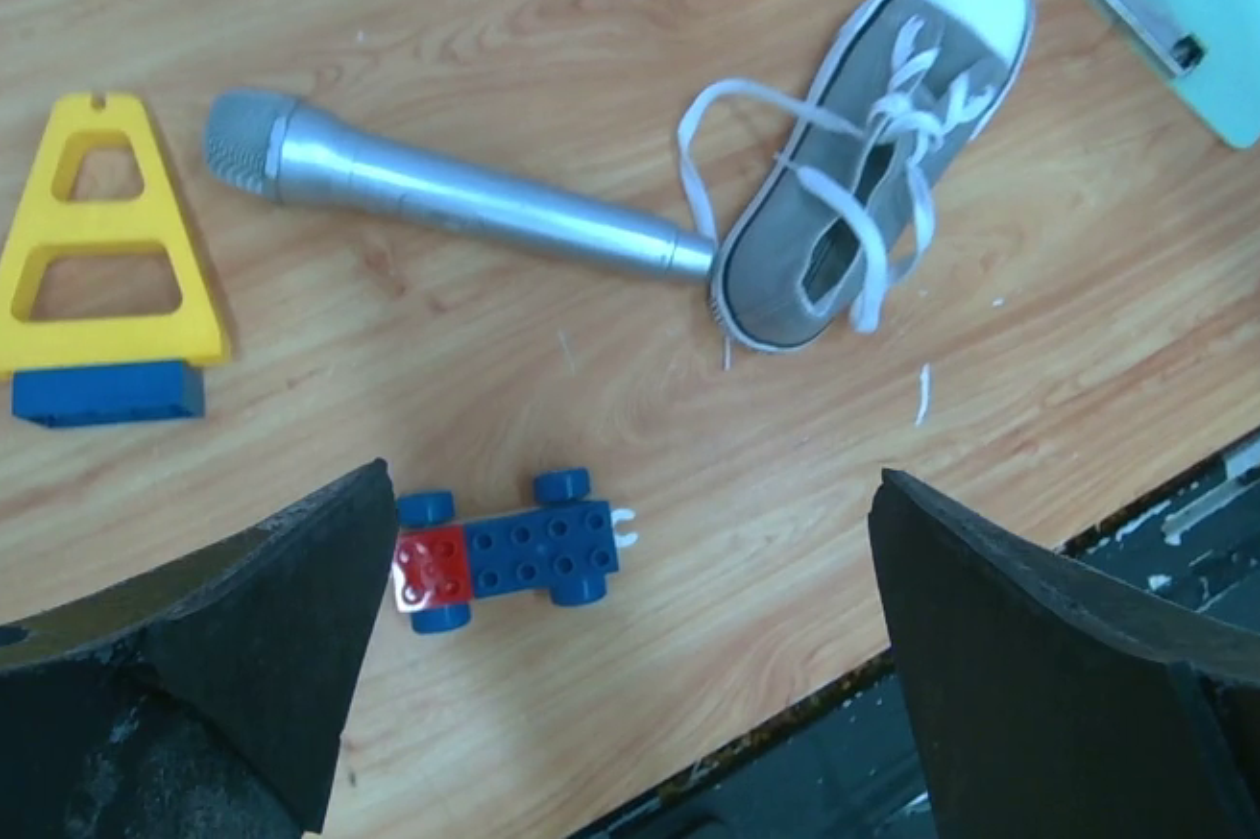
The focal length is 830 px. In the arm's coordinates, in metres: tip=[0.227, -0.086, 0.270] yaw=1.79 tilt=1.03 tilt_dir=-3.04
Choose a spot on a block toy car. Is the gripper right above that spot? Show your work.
Block toy car: at (542, 550)
Where the gripper would land: (536, 488)
Error right in the image ≈ 0.000 m
Error up in the image ≈ -0.027 m
Image right, in the arm's axes = (cos(yaw), sin(yaw)) = (cos(1.79), sin(1.79)) = (-0.217, 0.976)
Image up, in the arm's axes = (-sin(yaw), cos(yaw)) = (-0.976, -0.217)
Move = error right · image right + error up · image up = 0.000 · (-0.217, 0.976) + (-0.027) · (-0.976, -0.217) = (0.026, 0.006) m
Goal = tip + move = (0.227, -0.086) + (0.026, 0.006) = (0.253, -0.080) m
Length of the move = √(0.026² + 0.006²) = 0.027 m
Lined up (within 0.02 m)? 0.027 ≥ 0.02, so no
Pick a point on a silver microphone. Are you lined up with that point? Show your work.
Silver microphone: at (287, 152)
Where the gripper would land: (536, 488)
Error right in the image ≈ -0.112 m
Error up in the image ≈ 0.141 m
Image right, in the arm's axes = (cos(yaw), sin(yaw)) = (cos(1.79), sin(1.79)) = (-0.217, 0.976)
Image up, in the arm's axes = (-sin(yaw), cos(yaw)) = (-0.976, -0.217)
Move = error right · image right + error up · image up = -0.112 · (-0.217, 0.976) + 0.141 · (-0.976, -0.217) = (-0.113, -0.140) m
Goal = tip + move = (0.227, -0.086) + (-0.113, -0.140) = (0.114, -0.226) m
Length of the move = √((-0.113)² + (-0.140)²) = 0.180 m
Lined up (within 0.02 m)? 0.180 ≥ 0.02, so no
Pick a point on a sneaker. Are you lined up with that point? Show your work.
Sneaker: at (926, 52)
Where the gripper would land: (536, 488)
Error right in the image ≈ 0.187 m
Error up in the image ≈ 0.219 m
Image right, in the arm's axes = (cos(yaw), sin(yaw)) = (cos(1.79), sin(1.79)) = (-0.217, 0.976)
Image up, in the arm's axes = (-sin(yaw), cos(yaw)) = (-0.976, -0.217)
Move = error right · image right + error up · image up = 0.187 · (-0.217, 0.976) + 0.219 · (-0.976, -0.217) = (-0.254, 0.135) m
Goal = tip + move = (0.227, -0.086) + (-0.254, 0.135) = (-0.027, 0.049) m
Length of the move = √((-0.254)² + 0.135²) = 0.288 m
Lined up (within 0.02 m)? 0.288 ≥ 0.02, so no
